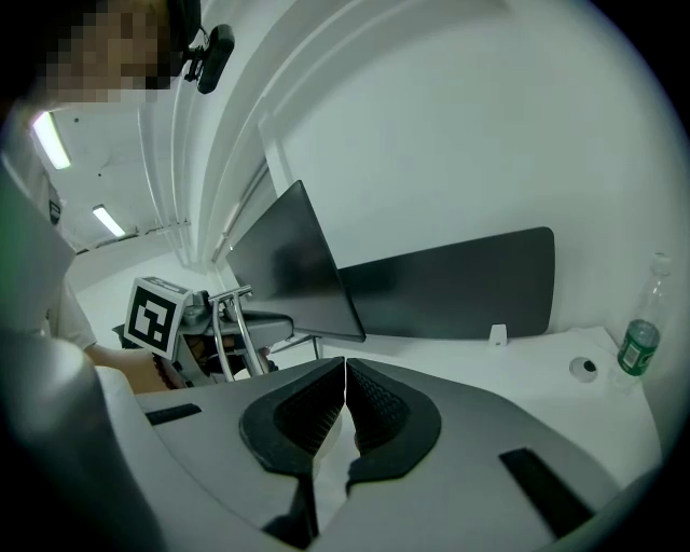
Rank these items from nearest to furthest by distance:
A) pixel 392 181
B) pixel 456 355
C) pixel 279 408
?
pixel 279 408
pixel 456 355
pixel 392 181

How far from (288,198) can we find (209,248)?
286.4cm

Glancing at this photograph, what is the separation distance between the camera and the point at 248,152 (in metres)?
0.73

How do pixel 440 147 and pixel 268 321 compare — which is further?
pixel 440 147

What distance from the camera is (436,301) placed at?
0.35 meters

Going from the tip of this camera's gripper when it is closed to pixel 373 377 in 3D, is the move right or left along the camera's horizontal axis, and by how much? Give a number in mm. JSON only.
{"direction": "right", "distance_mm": 21}

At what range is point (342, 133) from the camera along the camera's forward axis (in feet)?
1.27

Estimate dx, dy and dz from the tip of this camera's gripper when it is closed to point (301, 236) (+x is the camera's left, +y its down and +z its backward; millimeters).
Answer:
(85, -131, -214)

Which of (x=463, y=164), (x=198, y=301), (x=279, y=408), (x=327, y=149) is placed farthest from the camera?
(x=327, y=149)

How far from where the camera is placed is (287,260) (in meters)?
0.38

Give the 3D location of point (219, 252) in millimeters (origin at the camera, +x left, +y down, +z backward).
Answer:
(2093, -363, -2277)

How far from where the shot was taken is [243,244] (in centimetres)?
47.8

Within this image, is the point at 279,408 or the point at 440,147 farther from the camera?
the point at 440,147

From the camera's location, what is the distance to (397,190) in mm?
371

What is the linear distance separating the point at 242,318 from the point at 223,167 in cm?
144.6

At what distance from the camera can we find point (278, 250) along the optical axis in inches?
14.96

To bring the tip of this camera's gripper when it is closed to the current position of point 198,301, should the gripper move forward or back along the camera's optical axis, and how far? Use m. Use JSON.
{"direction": "forward", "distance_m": 0.053}

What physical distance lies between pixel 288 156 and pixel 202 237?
7.742 feet

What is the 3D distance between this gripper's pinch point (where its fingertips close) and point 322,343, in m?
0.51

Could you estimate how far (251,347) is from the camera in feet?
0.41

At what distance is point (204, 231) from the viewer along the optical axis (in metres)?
1.77

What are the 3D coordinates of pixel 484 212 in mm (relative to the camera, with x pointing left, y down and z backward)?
(-294, -132, -274)

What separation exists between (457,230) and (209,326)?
1.522ft

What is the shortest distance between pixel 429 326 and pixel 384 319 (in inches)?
5.03

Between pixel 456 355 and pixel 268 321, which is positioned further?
pixel 456 355

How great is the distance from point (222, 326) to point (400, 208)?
0.42m

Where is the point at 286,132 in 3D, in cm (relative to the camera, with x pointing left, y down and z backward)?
(23.5, -55.7, -49.4)
